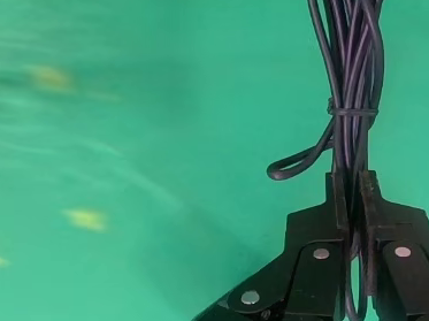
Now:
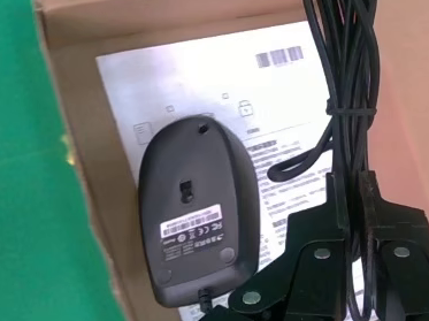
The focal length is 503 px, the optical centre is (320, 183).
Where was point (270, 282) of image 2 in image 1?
on the gripper
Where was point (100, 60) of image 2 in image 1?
out of view
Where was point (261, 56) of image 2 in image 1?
out of view
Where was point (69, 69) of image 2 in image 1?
out of view
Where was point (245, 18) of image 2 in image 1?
out of view
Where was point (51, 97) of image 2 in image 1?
out of view
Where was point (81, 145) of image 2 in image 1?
out of view
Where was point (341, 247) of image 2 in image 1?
on the gripper
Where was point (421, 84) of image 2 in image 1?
out of view
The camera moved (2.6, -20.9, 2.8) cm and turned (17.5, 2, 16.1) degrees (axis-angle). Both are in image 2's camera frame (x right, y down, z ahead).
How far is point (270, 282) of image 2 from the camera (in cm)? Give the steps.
Same point in image 1: it moves with the camera, so can't triangulate
Estimated depth ~ 10.7 cm
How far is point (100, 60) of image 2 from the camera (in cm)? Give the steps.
Same point in image 1: out of view, so can't triangulate
Estimated depth ~ 28.1 cm
